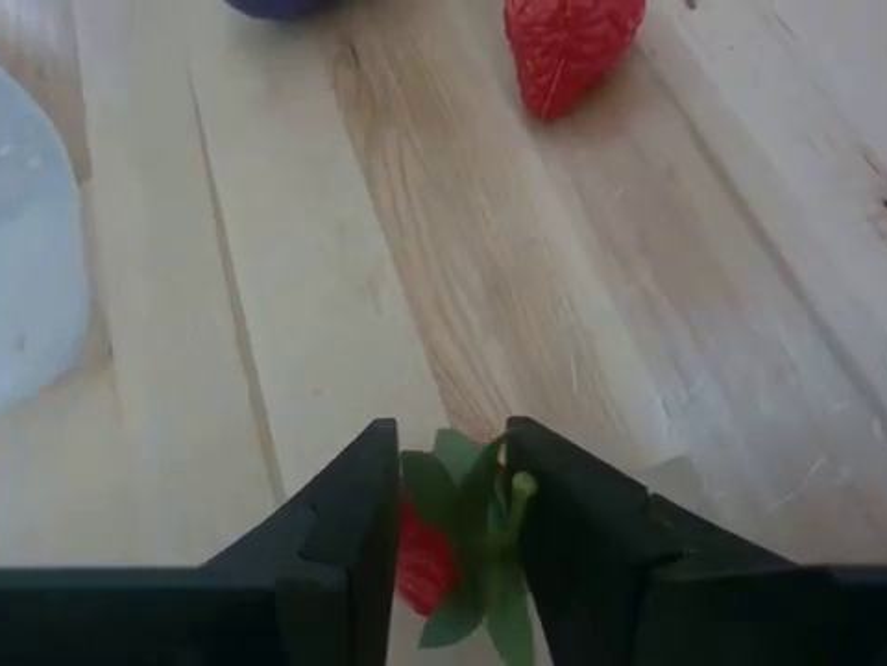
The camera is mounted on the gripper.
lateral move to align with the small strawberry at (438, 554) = left: 3 mm
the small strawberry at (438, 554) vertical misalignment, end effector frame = down: 18 mm
